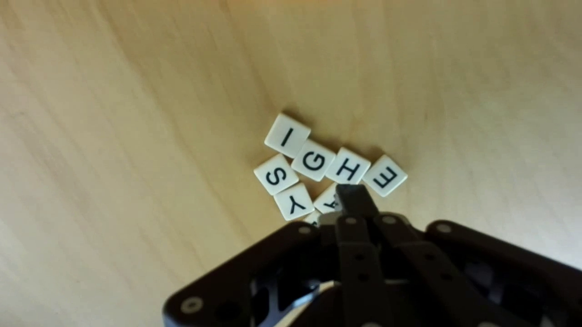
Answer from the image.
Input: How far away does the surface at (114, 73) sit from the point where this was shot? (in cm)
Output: 16.7 cm
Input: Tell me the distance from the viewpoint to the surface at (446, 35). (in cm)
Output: 15.8 cm
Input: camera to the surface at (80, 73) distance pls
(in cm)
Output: 16.8 cm
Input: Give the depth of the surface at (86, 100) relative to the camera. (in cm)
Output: 17.3 cm
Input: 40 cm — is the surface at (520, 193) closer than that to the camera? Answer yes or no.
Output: yes
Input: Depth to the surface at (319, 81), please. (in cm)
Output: 16.7 cm
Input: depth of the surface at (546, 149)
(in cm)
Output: 18.0 cm
